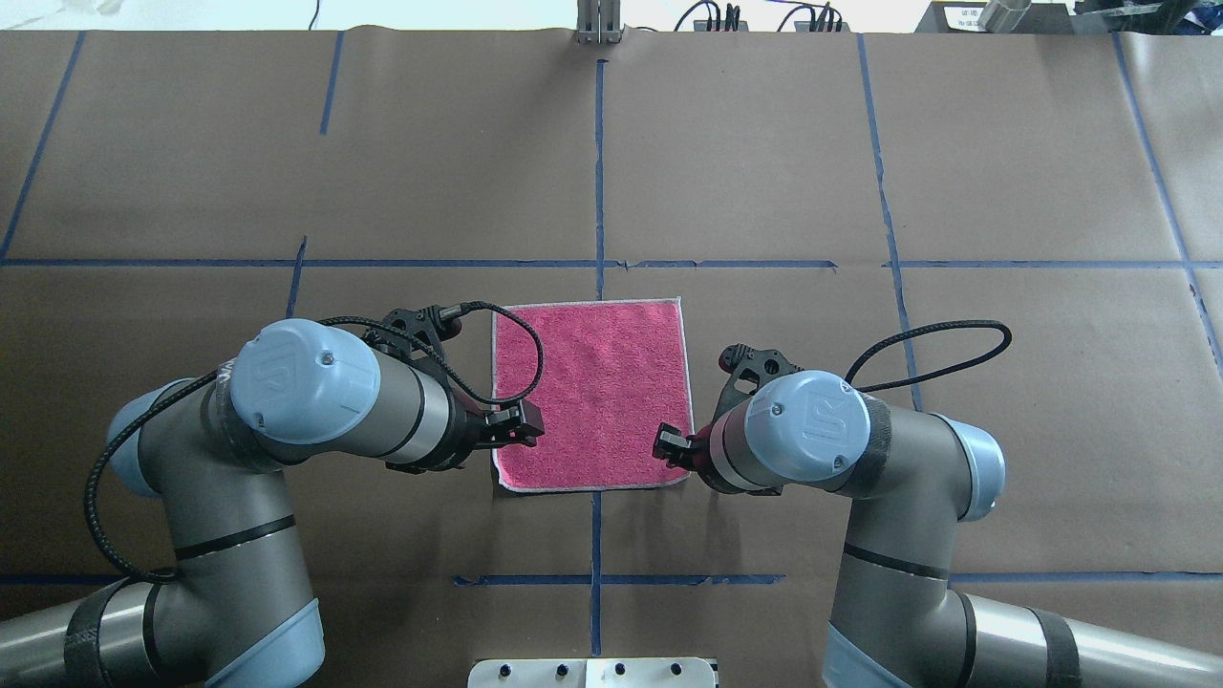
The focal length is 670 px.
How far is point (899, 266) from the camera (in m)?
0.898
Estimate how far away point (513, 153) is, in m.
0.963
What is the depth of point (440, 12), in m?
1.195
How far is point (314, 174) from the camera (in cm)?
94.1
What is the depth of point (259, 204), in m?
0.929
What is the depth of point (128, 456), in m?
0.440
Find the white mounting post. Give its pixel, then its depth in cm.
(591, 672), 68.8 cm
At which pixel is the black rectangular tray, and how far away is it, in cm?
(940, 17), 110.4 cm
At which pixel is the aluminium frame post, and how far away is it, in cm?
(598, 22), 99.1 cm
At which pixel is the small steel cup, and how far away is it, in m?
(997, 16), 1.075 m
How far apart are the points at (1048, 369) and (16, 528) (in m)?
1.255
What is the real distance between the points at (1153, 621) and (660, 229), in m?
0.736
